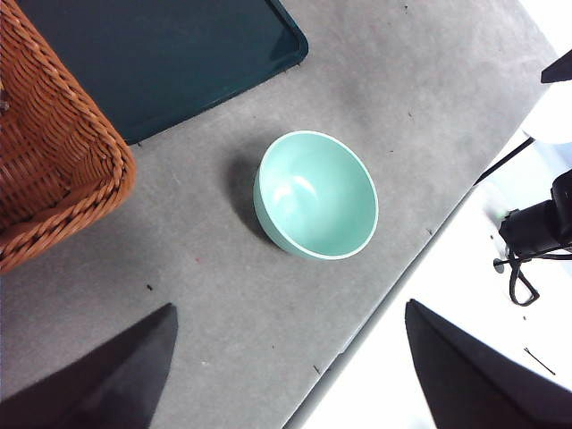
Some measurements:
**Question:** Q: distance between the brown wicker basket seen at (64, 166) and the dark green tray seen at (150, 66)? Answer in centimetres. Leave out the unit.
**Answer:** 13.2

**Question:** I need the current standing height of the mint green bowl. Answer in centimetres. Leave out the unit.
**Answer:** 5.5

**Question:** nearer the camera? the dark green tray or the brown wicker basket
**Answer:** brown wicker basket

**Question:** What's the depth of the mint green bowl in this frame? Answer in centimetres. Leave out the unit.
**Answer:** 41.0

